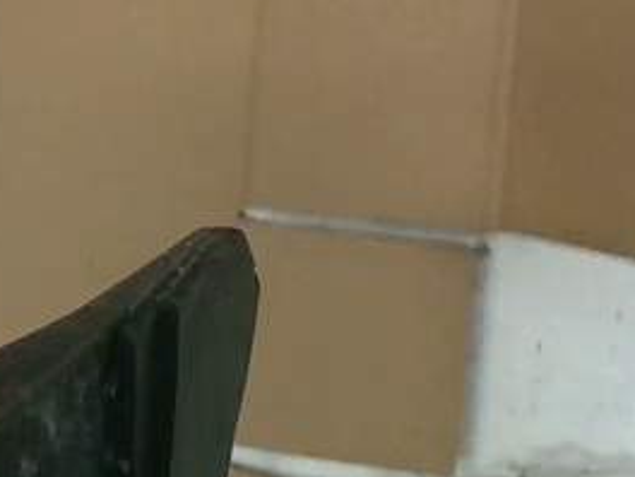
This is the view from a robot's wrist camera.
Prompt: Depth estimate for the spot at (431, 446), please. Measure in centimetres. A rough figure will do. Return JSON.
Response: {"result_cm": 26}

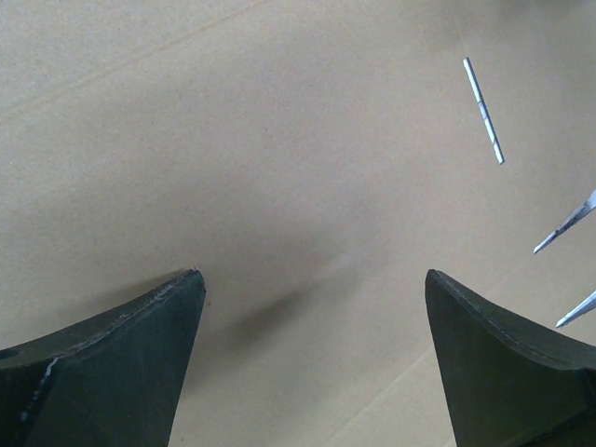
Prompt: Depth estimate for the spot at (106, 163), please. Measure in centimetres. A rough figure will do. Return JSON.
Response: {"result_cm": 14}

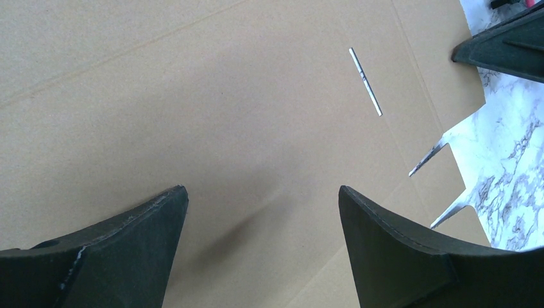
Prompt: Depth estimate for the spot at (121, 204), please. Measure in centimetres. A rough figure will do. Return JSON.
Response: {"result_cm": 14}

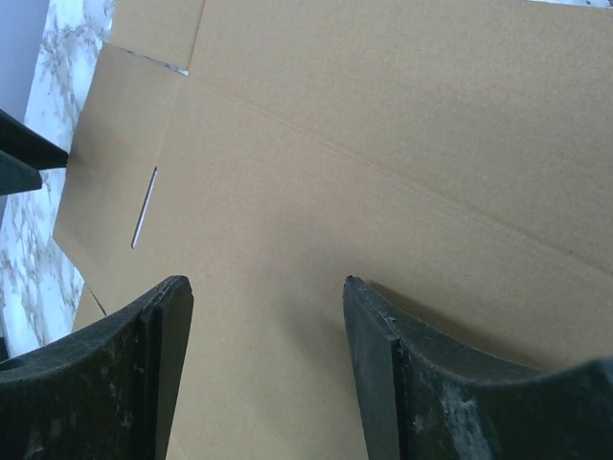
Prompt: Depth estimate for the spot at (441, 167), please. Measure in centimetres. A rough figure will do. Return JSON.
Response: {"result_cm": 14}

